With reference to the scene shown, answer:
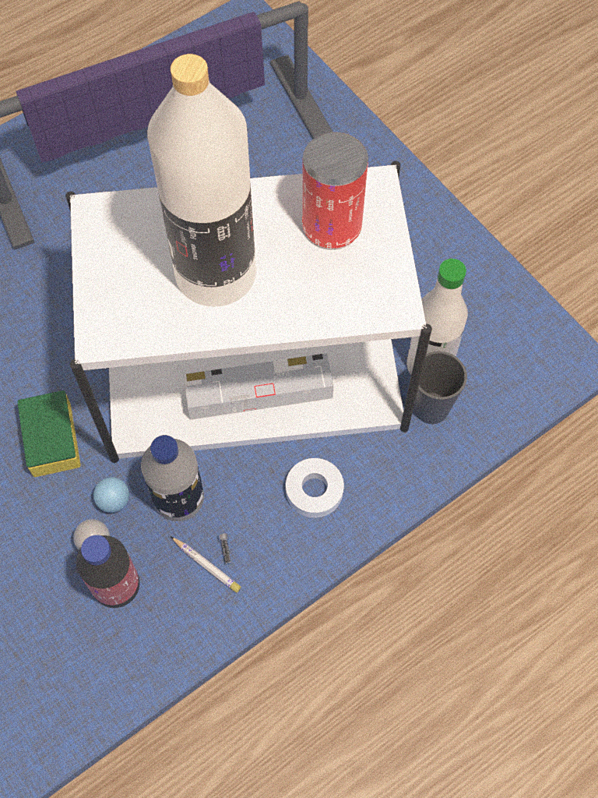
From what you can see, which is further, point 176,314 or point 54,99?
point 54,99

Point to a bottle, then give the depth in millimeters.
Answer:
(107,570), 1162 millimeters

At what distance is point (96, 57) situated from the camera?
2.682m

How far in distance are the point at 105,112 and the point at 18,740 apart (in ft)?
2.612

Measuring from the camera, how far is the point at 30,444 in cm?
130.9

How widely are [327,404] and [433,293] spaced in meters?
0.213

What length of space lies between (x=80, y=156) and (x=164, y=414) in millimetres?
442

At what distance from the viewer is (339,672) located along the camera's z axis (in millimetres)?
2032

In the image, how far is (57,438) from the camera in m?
1.313

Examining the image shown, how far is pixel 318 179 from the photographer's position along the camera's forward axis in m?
1.060

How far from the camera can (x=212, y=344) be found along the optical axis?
1116 mm

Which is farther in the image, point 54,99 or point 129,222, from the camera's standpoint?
point 54,99

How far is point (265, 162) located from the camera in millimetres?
1540

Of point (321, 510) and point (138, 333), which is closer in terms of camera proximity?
point (138, 333)

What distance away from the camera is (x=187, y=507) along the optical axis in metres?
1.275

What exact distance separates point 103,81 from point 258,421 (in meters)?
0.481

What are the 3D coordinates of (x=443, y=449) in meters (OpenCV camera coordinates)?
(0.183, 0.064, 1.349)

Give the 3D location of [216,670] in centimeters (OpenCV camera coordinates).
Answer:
(-9.6, 31.6, 124.1)

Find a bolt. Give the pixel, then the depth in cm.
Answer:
(225, 547), 128.4 cm
